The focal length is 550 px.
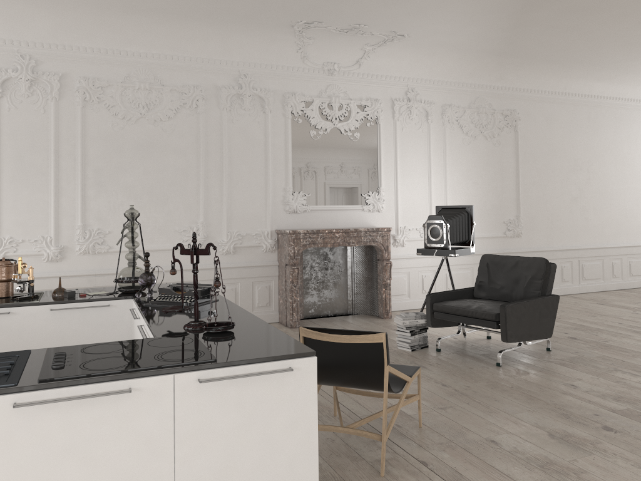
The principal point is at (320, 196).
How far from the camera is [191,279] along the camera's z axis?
22.8 feet

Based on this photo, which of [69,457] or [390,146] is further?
[390,146]

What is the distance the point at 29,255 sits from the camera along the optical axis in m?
6.28

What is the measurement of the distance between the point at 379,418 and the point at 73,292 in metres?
2.33

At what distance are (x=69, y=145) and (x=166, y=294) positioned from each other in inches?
145

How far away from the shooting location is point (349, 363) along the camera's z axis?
3279 mm

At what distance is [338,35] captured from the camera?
7.37 meters

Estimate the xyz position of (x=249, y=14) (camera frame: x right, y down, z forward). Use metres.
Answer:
(-0.84, -2.15, 6.54)

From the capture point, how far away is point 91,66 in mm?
6609

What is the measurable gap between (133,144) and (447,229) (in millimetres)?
3904

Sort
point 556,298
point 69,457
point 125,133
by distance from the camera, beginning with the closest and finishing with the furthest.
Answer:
point 69,457
point 556,298
point 125,133

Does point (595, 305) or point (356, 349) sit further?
point (595, 305)

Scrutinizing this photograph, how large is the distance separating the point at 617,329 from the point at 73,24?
738 centimetres

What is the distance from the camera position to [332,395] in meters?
4.42

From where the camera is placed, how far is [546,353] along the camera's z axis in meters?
5.61

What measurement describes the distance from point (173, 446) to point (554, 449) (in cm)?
245

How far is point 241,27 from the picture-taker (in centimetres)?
696

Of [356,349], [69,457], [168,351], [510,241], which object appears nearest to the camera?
[69,457]

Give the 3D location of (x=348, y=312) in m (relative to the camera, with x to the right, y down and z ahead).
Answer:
(0.40, 1.66, 7.93)

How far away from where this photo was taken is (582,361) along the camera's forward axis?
5.31 metres

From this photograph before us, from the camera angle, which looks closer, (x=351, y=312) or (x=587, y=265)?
(x=351, y=312)

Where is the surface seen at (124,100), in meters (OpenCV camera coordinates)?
(-2.39, -1.17, 6.74)

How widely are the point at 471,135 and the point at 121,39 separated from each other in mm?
5297
